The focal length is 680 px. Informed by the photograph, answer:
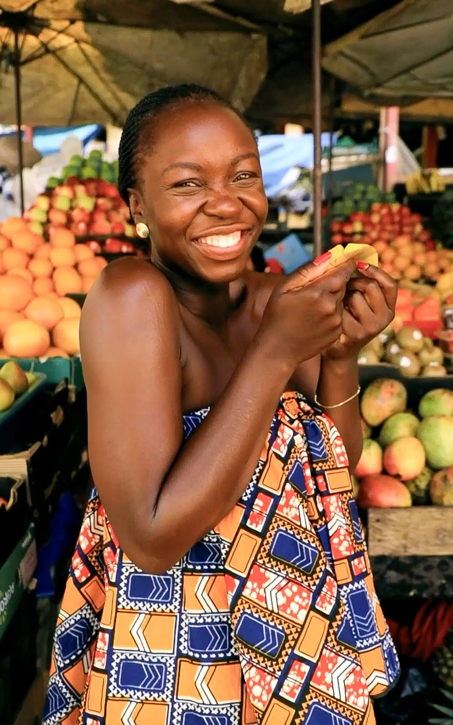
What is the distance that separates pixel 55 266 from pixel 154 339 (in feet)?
11.9

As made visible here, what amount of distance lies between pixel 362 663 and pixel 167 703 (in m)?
0.38

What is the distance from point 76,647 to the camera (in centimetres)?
142

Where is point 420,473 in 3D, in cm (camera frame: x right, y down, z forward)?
(73, 42, 256)

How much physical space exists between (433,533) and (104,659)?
4.34ft

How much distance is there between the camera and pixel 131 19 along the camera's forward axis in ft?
17.0

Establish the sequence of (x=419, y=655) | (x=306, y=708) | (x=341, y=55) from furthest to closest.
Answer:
(x=341, y=55) → (x=419, y=655) → (x=306, y=708)

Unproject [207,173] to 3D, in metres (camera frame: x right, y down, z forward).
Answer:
(-0.03, -0.31, 1.13)

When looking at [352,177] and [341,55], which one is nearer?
[341,55]

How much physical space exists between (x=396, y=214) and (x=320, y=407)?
24.7ft

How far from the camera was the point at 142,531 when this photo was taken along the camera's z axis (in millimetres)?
1047

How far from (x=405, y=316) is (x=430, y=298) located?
0.32 meters

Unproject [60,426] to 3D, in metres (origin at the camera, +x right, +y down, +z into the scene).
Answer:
(-0.70, 0.27, 2.88)

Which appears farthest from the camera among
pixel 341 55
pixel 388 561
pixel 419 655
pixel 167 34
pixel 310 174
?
pixel 310 174

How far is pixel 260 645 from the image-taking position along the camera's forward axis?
1148 mm

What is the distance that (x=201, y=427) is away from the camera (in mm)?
1077

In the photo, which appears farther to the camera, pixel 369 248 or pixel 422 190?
pixel 422 190

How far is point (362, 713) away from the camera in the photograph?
4.02ft

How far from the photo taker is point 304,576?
119cm

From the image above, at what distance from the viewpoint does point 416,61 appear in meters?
4.49

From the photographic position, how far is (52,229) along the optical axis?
5387mm

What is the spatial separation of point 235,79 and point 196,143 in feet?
16.3

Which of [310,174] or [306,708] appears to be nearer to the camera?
[306,708]
